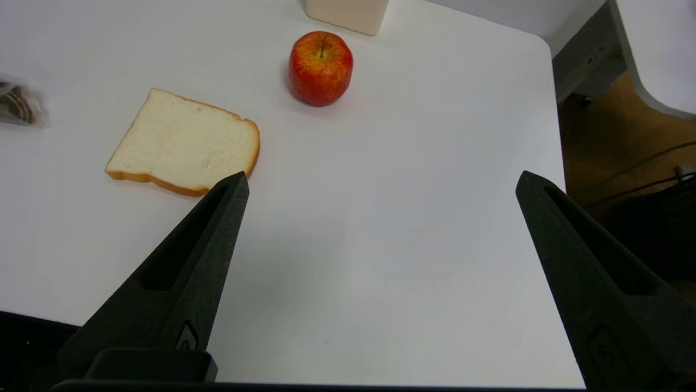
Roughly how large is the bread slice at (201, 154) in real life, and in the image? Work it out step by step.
True span ≈ 13.4 cm
Edges: (127, 131), (252, 170)
Span in pixels = √((252 − 127)² + (170 − 131)²) = 131 px
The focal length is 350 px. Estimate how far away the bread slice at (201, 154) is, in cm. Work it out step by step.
Distance from the camera = focal length × true span ÷ span in pixels = 350 × 13.4 ÷ 131 = 35.8 cm
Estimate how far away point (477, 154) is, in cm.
46.5
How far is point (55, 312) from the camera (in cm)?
30.7
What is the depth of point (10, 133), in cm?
36.1
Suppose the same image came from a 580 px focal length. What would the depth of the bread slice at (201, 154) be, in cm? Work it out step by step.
Distance from the camera = focal length × true span ÷ span in pixels = 580 × 13.4 ÷ 131 = 59.3 cm
